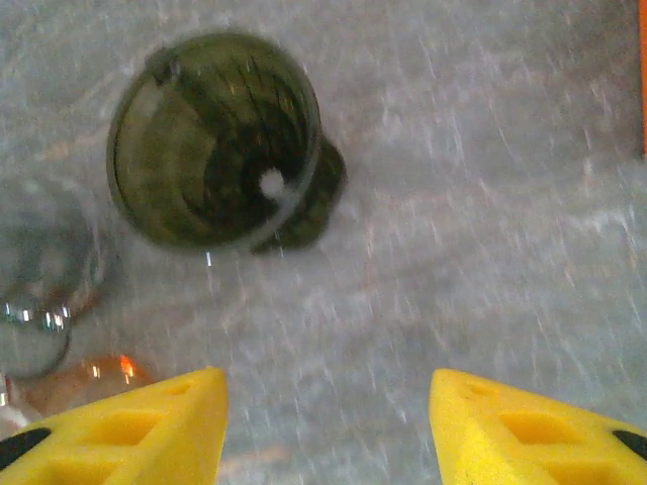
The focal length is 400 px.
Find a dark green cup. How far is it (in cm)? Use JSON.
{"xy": [223, 162], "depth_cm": 23.3}
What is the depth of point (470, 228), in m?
0.22
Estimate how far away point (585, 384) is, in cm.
20.2
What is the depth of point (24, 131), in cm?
31.1
